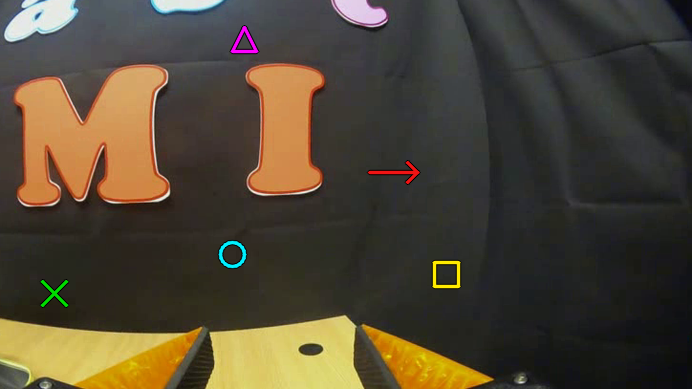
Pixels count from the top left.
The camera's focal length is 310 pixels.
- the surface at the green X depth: 0.408m.
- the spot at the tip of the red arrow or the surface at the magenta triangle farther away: The spot at the tip of the red arrow.
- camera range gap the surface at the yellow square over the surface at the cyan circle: 0.206m.
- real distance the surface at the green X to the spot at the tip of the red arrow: 0.930m.
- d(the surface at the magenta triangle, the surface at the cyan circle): 0.511m.
